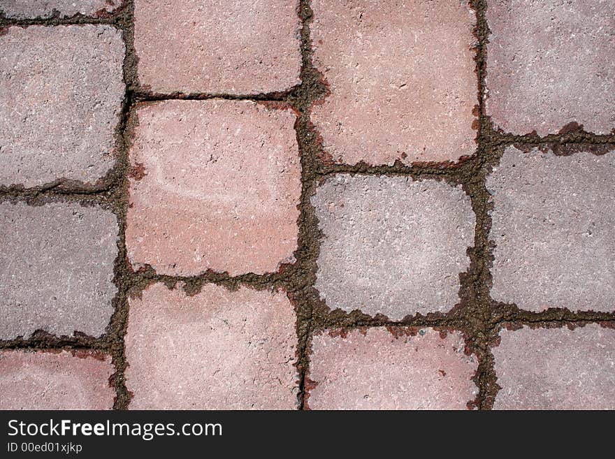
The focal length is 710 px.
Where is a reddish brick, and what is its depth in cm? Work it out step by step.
Pixel: (214, 188)
Endpoints: (173, 273), (253, 103)
Size in the image = √((253 − 173)² + (273 − 103)²) = 188 px
Physical size ≈ 14.0 cm
Distance from the camera = focal length × physical size ÷ size in the image = 710 × 14.0 ÷ 188 = 52.9 cm
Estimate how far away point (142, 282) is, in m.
0.528
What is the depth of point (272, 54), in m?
0.537
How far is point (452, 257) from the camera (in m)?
0.526
